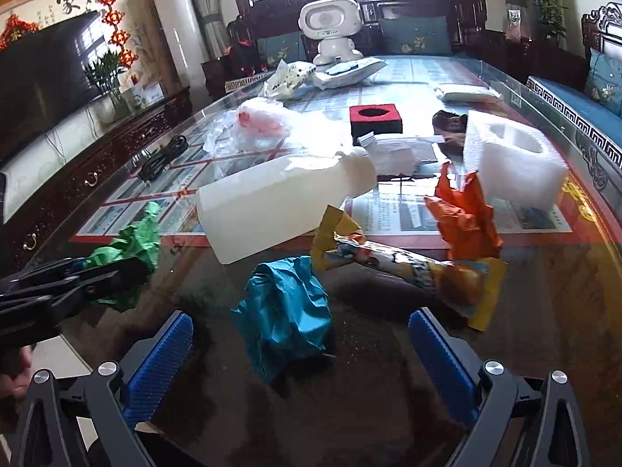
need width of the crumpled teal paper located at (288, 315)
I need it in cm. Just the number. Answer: 4.8
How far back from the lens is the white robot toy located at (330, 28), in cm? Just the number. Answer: 84.7
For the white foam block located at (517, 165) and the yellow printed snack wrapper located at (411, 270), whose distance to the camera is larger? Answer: white foam block
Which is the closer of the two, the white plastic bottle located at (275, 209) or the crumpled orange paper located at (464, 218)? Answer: crumpled orange paper
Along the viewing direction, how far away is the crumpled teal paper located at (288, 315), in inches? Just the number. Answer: 4.8
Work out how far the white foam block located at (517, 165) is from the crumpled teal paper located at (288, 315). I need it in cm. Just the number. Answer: 19.2
